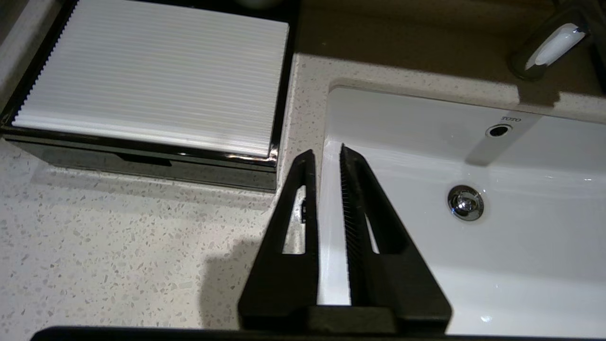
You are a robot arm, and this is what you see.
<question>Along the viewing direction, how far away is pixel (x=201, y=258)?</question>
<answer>About 274mm.</answer>
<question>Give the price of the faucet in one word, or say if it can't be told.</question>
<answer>Unknown</answer>
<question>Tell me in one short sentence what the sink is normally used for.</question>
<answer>It is normally used for washing hands or other things with water.</answer>
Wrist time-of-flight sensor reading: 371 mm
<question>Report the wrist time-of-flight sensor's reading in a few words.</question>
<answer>371 mm</answer>
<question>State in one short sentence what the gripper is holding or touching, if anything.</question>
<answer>The gripper isn't holding anything.</answer>
